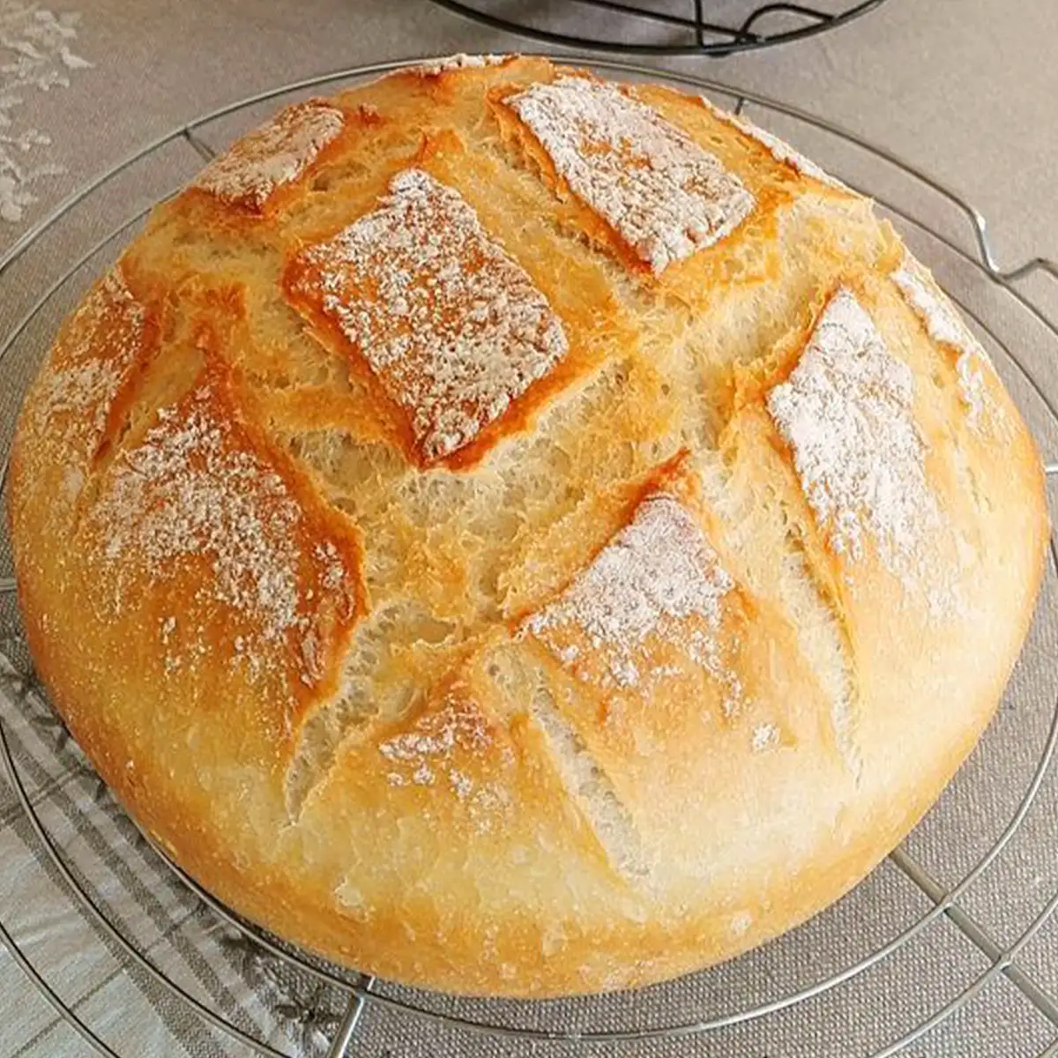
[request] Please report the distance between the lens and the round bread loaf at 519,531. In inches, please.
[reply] 20.0 inches, roughly.
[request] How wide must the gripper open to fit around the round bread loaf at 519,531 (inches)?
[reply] My estimate is 9.6 inches.
